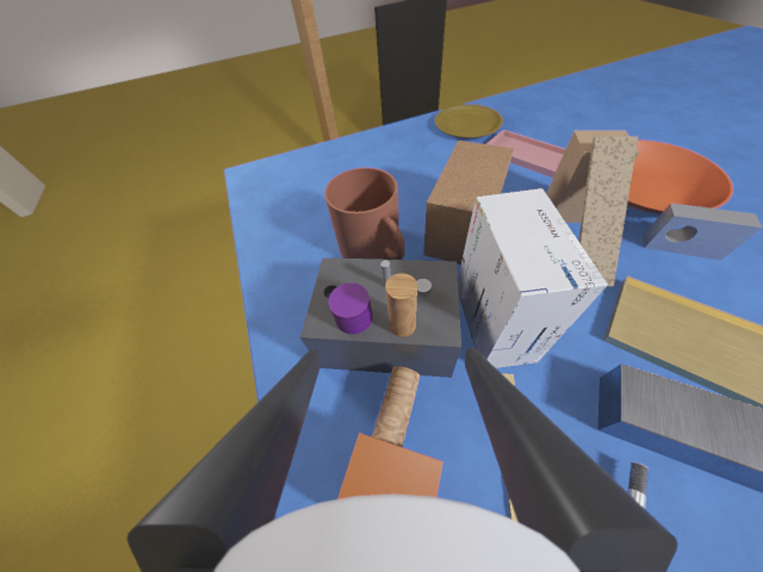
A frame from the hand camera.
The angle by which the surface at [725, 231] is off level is 90°.
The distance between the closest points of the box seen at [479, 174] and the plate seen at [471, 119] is 0.161m.
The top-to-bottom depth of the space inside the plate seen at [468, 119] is 0.010m.
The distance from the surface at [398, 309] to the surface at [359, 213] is 0.154m.
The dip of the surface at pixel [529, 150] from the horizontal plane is 1°.
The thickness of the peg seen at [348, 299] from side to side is 0.036m.
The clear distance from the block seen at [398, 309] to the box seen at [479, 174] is 0.062m.
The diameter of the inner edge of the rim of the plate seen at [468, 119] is 0.126m.
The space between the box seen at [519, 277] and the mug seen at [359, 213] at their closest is 0.069m.
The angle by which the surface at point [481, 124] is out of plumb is 90°.
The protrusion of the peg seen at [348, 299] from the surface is 0.031m.
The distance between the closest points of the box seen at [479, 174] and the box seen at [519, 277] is 0.026m.
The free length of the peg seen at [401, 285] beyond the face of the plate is 0.062m.
